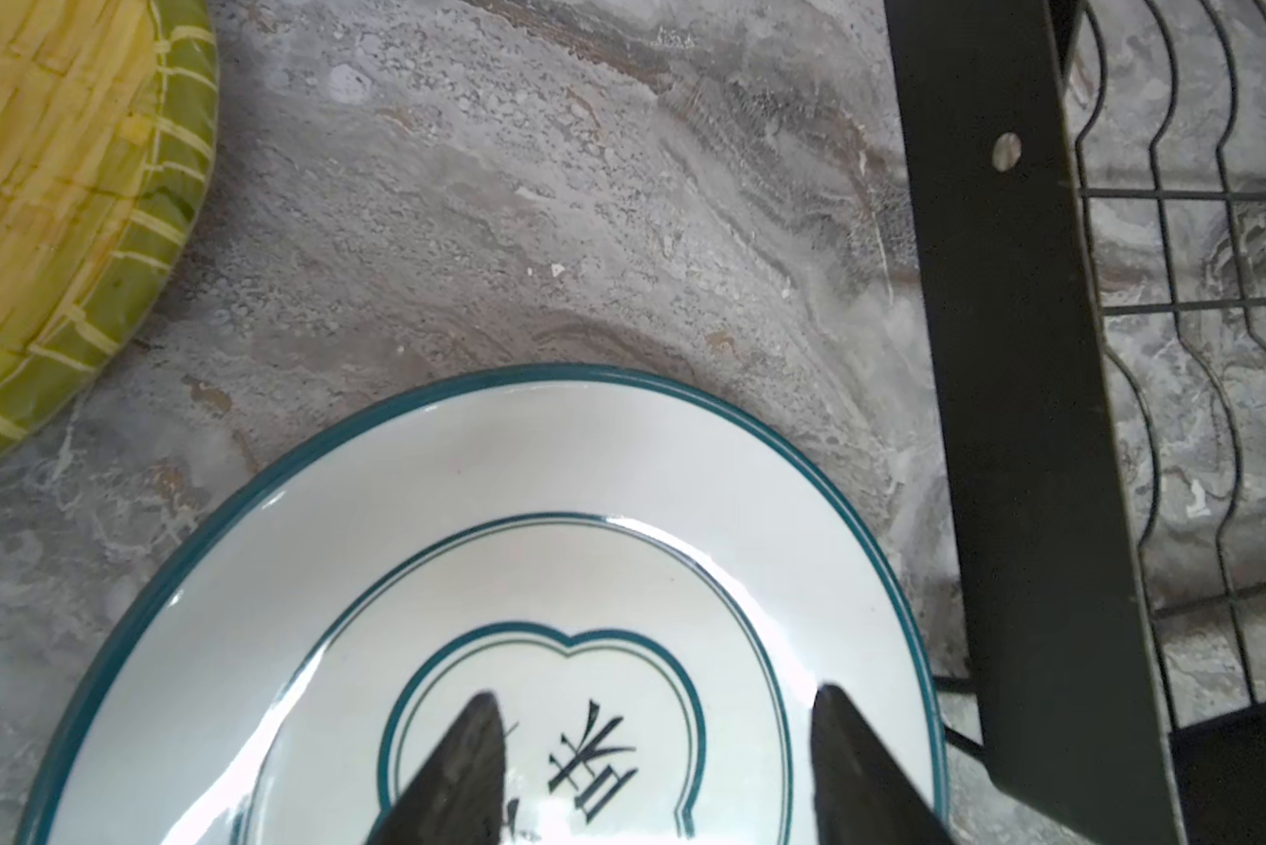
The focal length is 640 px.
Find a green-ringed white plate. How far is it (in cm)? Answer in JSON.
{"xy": [553, 503], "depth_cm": 16.3}
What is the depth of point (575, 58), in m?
0.189
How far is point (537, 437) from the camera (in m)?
0.156
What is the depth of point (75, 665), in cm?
13.6
